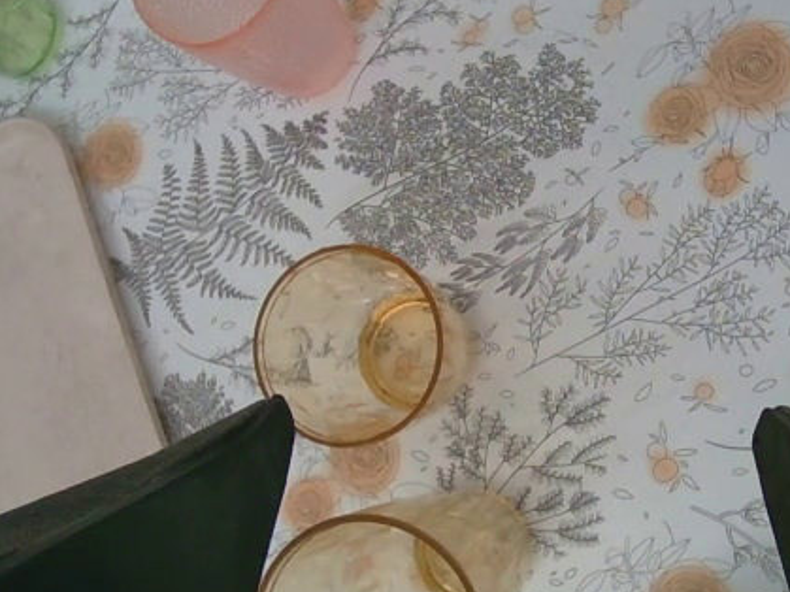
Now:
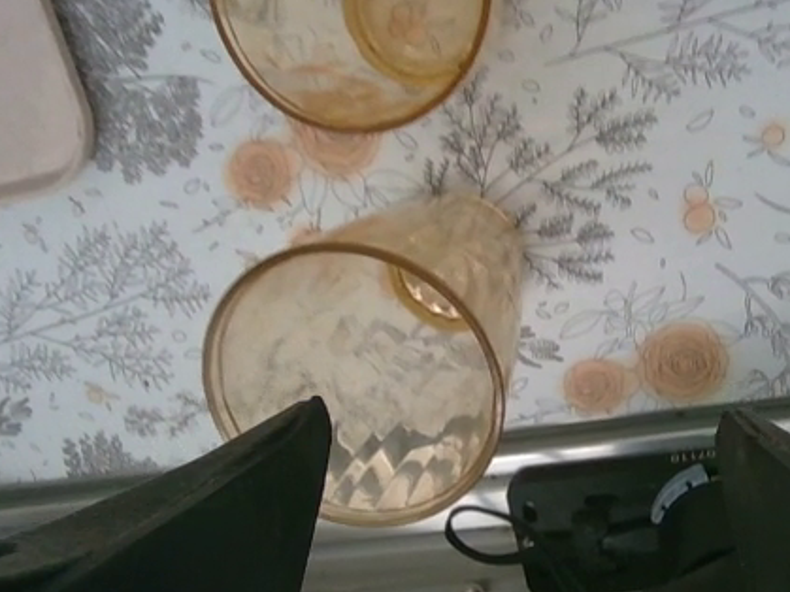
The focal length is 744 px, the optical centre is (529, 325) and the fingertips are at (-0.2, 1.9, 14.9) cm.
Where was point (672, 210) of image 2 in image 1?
[641, 468]
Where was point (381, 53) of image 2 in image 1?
[391, 393]
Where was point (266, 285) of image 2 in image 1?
[302, 572]
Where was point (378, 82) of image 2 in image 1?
[389, 413]
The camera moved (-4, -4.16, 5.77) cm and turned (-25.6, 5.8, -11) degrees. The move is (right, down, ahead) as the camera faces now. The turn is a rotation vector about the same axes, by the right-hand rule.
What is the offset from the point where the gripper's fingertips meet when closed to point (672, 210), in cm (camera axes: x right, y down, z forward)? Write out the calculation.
Same point in image 1: (641, 468)
Lens distortion: small
Corrected for the turn = (641, 468) rotated by (25.6, -5.8, 11) degrees = (568, 143)
Parallax in x = 568 - 672 = -104 px
Pixels from centre = 568 - 529 = 39 px
Depth = (focal length * move right - pixels from centre * move ahead) / parallax = (744 * (-4) - 39 * 5.77) / (-104) = (-2976 - 225.03) / (-104) = -3201.03 / (-104) = 30.8 cm
Right of the camera = (x - centre x) * depth / focal length = (672 - 529) * 30.8 / 744 = 5.9 cm
Down from the camera = (y - centre y) * depth / focal length = (210 - 325) * 30.8 / 744 = -4.8 cm
Offset = (right, down, depth) - fingertips = (5.9, -4.8, 30.8) - (-0.2, 1.9, 14.9) = (6.1, -6.7, 15.9) cm
Would the fingertips close on that exact spot? no
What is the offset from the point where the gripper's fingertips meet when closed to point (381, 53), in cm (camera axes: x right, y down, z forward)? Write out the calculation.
Same point in image 1: (391, 393)
Lens distortion: small
Corrected for the turn = (391, 393) rotated by (25.6, -5.8, 11) degrees = (320, 8)
Parallax in x = 320 - 381 = -61 px
Pixels from centre = 320 - 529 = -209 px
Depth = (focal length * move right - pixels from centre * move ahead) / parallax = (744 * (-4) - (-209) * 5.77) / (-61) = (-2976 - (-1205.93)) / (-61) = -1770.07 / (-61) = 29.0 cm
Right of the camera = (x - centre x) * depth / focal length = (381 - 529) * 29.0 / 744 = -5.8 cm
Down from the camera = (y - centre y) * depth / focal length = (53 - 325) * 29.0 / 744 = -10.6 cm
Offset = (right, down, depth) - fingertips = (-5.8, -10.6, 29.0) - (-0.2, 1.9, 14.9) = (-5.6, -12.5, 14.1) cm
Would the fingertips close on that exact spot? no
